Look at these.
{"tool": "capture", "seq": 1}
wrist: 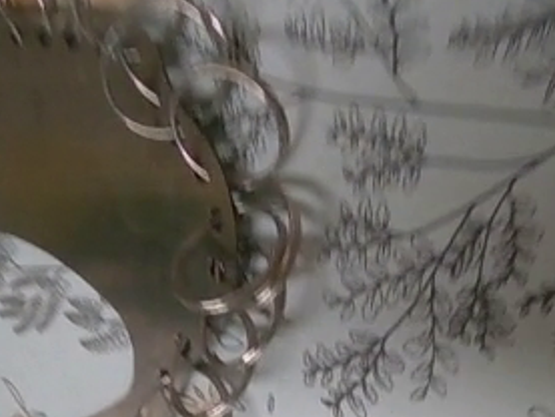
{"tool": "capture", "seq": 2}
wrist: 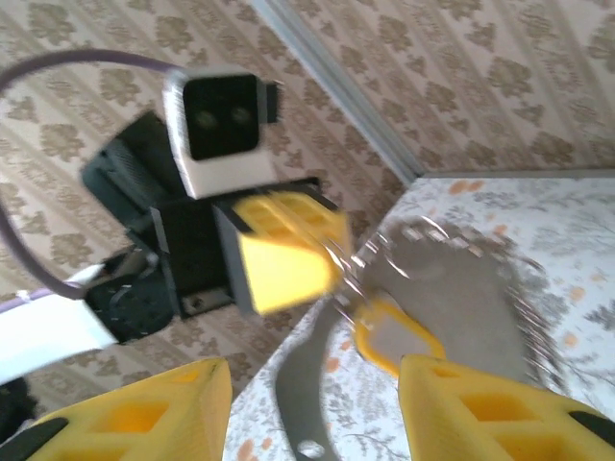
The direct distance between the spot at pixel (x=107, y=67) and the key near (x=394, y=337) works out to 0.74 meters.
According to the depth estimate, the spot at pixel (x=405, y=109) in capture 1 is 0.13 meters from the camera.
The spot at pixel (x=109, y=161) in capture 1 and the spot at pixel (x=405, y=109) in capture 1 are 0.07 meters apart.
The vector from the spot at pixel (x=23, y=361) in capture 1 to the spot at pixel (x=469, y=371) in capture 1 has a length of 0.12 meters.
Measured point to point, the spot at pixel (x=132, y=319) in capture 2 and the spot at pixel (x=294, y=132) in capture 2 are 0.60 meters apart.
